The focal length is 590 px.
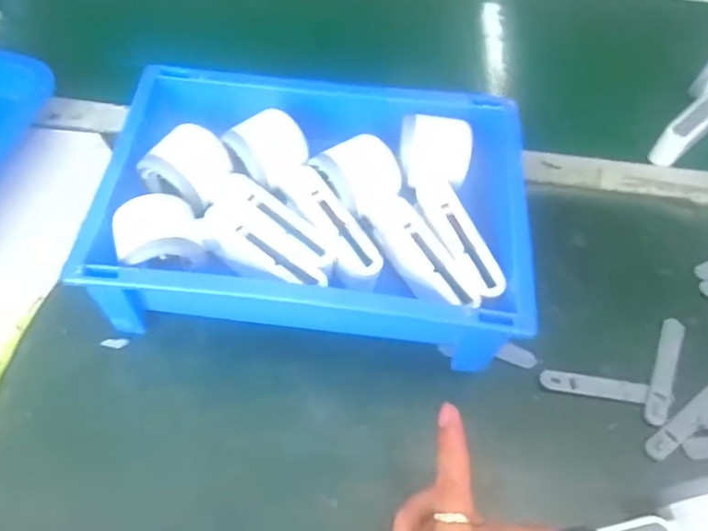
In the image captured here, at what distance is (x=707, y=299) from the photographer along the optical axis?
19.60 inches

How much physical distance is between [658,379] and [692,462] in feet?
0.202

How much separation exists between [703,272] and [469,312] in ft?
0.861

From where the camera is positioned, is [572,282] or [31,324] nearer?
[31,324]

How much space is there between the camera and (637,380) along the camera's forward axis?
452 millimetres

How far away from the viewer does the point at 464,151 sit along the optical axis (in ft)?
1.519

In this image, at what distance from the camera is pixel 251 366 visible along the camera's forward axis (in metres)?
0.436

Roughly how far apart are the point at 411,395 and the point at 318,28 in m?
0.771

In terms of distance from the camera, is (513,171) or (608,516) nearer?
(608,516)

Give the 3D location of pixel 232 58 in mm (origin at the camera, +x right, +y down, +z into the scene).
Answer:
(-210, -358, 1012)

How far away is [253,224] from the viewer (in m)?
0.420

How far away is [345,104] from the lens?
51.1cm

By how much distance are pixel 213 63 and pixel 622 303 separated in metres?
0.774

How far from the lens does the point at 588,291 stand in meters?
0.500

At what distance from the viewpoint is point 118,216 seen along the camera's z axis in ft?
1.350

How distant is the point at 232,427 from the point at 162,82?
0.942 feet

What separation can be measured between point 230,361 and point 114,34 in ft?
2.261

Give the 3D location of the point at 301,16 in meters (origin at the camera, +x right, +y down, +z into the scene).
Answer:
(-0.089, -0.425, 1.003)

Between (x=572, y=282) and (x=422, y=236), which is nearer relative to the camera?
(x=422, y=236)

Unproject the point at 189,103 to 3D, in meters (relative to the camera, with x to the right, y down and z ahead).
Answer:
(-0.142, -0.139, 0.501)

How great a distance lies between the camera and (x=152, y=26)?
0.927 metres

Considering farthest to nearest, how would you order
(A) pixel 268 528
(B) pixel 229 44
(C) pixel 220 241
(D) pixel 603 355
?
(B) pixel 229 44 → (D) pixel 603 355 → (C) pixel 220 241 → (A) pixel 268 528

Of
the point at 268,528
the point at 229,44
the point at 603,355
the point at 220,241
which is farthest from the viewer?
the point at 229,44
